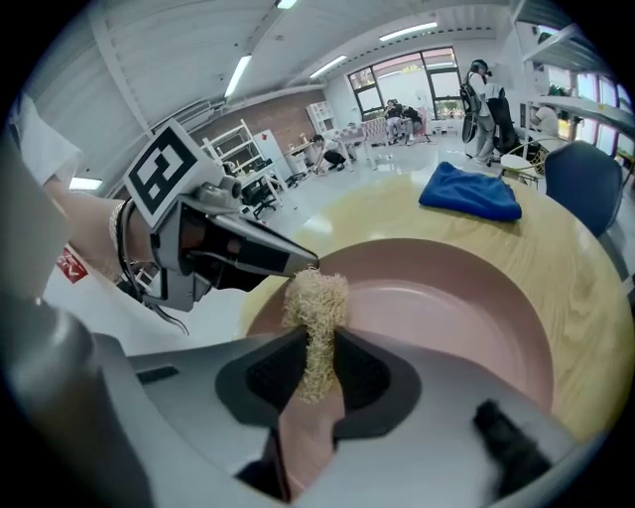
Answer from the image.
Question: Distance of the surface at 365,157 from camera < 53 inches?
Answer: no

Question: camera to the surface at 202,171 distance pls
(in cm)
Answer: ~8.5 centimetres

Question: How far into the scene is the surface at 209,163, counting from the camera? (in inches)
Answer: ~3.4 inches

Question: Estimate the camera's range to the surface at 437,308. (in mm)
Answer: ~109 millimetres

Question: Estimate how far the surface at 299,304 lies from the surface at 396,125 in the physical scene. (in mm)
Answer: ~4477 millimetres

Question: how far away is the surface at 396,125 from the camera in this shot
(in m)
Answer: ~2.707 metres

